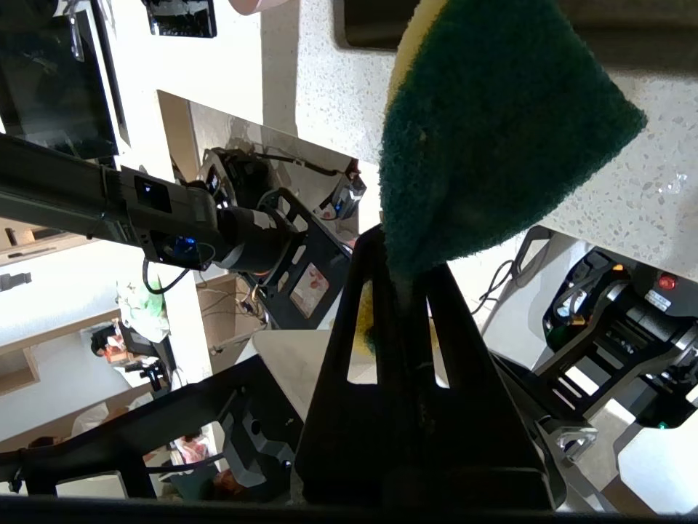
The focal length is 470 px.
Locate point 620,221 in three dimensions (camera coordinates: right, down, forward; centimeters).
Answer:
(15.8, -2.4, 27.0)

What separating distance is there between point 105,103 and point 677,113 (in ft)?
4.339

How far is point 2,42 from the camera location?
1.020m

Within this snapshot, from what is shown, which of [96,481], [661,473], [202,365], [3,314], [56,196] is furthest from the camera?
[3,314]

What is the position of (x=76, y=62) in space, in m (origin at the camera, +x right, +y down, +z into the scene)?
(-0.655, -0.480, 1.116)

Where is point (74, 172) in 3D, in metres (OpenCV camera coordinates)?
(-0.260, -0.085, 0.440)

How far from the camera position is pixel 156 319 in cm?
155.7

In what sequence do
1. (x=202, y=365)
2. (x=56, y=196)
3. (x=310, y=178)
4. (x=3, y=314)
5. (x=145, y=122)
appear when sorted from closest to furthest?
(x=56, y=196), (x=145, y=122), (x=202, y=365), (x=310, y=178), (x=3, y=314)

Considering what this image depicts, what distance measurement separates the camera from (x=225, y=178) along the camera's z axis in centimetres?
234.6

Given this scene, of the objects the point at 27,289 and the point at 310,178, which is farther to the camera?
the point at 27,289

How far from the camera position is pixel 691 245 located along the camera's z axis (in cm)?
24.0

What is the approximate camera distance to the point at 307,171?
2165 millimetres

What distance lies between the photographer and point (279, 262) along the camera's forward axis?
0.638 metres

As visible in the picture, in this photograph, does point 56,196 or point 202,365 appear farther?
point 202,365

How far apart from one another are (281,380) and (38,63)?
117.2 cm

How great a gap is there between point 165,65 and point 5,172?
552mm

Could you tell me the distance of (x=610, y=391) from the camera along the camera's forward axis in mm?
840

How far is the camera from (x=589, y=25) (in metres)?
0.428

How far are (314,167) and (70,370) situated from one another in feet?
11.503

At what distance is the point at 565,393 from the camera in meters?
0.869

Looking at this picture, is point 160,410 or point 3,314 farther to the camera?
point 3,314

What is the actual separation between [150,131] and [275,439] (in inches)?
42.93

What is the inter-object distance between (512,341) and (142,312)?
1.177m
